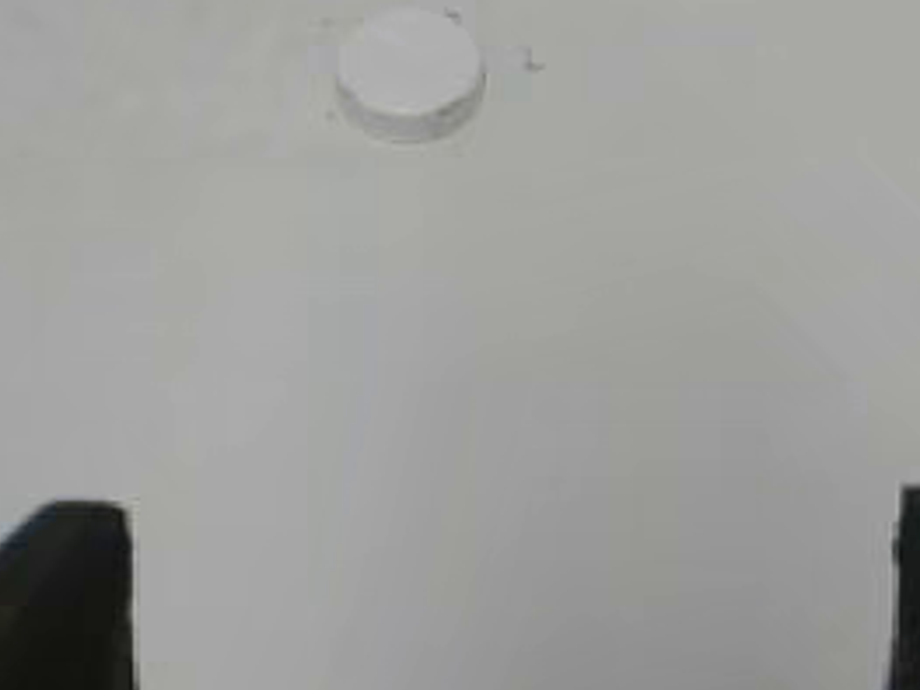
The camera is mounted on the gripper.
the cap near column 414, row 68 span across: 4.0cm.
